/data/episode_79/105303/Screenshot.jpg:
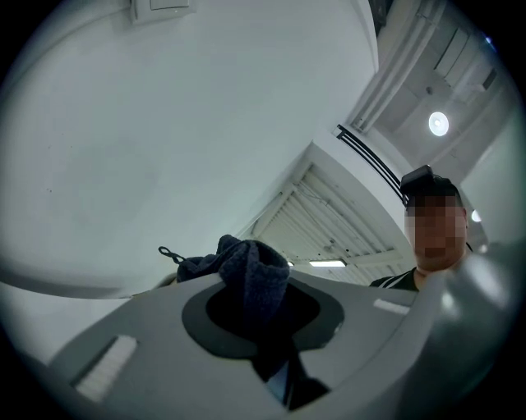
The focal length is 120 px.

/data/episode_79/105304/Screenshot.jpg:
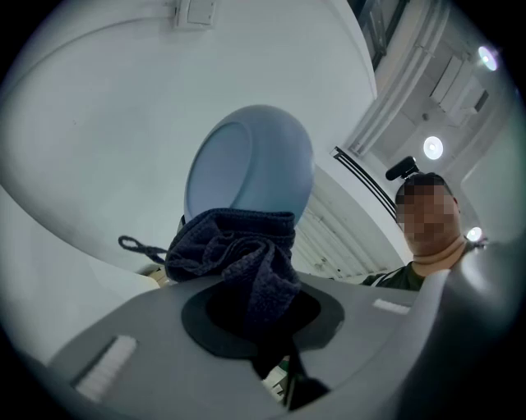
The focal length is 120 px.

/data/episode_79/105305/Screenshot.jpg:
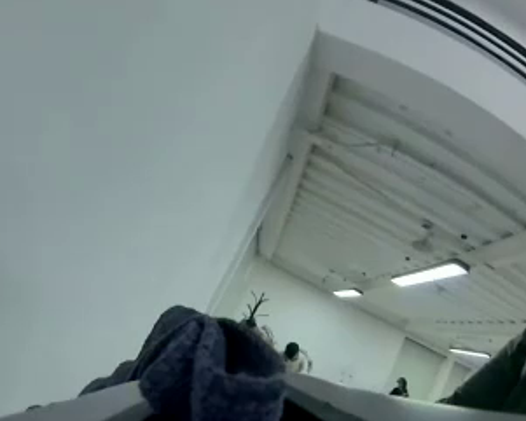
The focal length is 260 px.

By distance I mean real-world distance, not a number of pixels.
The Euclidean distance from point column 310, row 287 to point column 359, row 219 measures two hundred forty-five centimetres.
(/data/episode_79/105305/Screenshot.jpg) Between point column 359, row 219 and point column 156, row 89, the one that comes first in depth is point column 156, row 89.
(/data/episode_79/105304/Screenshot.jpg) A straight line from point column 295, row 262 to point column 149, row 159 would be three hundred thirty-eight centimetres long.
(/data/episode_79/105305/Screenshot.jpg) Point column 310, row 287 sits four hundred eighty-six centimetres from the camera.
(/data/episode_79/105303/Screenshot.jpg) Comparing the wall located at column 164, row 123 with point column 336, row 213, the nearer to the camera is the wall located at column 164, row 123.
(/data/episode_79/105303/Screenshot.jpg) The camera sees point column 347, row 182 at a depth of one hundred eleven centimetres.
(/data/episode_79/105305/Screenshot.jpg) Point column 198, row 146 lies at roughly sixty centimetres from the camera.
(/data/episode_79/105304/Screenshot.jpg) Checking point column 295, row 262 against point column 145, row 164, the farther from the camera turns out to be point column 295, row 262.
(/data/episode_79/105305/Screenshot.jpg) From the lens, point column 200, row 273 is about one hundred thirteen centimetres away.
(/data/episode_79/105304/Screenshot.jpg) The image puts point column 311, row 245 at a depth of two hundred twenty-two centimetres.
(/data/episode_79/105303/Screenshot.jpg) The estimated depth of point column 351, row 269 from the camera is two hundred twenty-three centimetres.
